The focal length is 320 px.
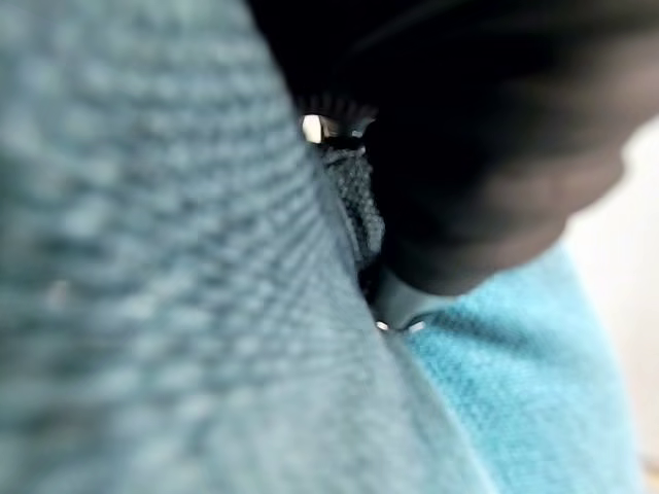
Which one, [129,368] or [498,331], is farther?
[498,331]

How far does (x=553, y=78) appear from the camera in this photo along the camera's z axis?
42 millimetres

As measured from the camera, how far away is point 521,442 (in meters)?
0.09

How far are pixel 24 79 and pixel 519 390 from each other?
0.386ft

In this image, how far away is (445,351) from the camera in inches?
3.70

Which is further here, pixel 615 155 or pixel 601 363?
pixel 601 363

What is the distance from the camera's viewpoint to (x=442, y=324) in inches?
3.88

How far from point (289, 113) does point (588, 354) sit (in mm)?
118

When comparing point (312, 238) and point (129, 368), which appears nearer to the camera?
point (129, 368)

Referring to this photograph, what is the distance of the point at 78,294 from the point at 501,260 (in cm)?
6.9

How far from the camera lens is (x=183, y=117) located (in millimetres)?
39

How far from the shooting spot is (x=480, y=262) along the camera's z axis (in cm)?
6.6

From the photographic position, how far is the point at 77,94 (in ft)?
0.12

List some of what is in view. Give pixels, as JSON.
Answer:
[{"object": "blue fabric", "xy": [154, 309]}]

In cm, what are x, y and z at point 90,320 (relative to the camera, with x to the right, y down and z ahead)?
(-2.8, 0.6, 3.7)

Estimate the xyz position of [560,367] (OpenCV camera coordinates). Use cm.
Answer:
(6.9, 3.1, 9.9)

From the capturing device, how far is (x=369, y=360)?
68 millimetres

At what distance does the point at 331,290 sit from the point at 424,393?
0.131ft
